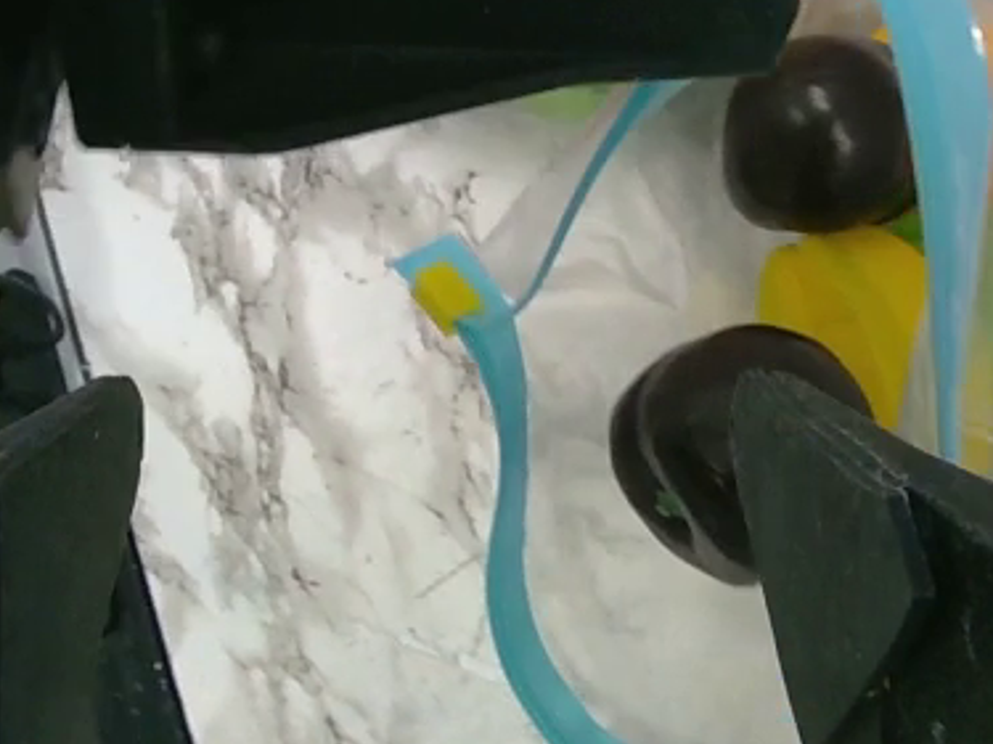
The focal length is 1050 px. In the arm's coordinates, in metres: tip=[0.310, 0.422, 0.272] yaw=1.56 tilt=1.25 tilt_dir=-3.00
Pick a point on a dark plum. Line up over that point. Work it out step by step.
Dark plum: at (671, 427)
Going straight down, the gripper lands at: (654, 487)
Gap right in the picture ≈ 0.006 m
Gap up in the picture ≈ 0.014 m
Picture right, in the arm's axes = (cos(yaw), sin(yaw)) = (cos(1.56), sin(1.56)) = (0.011, 1.000)
Picture up, in the arm's axes = (-sin(yaw), cos(yaw)) = (-1.000, 0.011)
Move = gap right × picture right + gap up × picture up = 0.006 × (0.011, 1.000) + 0.014 × (-1.000, 0.011) = (-0.014, 0.006) m
Target = tip + move = (0.310, 0.422) + (-0.014, 0.006) = (0.296, 0.428) m
Length of the move = √((-0.014)² + 0.006²) = 0.015 m
Lined up before the move (within 0.02 m)? 0.015 < 0.02, so yes
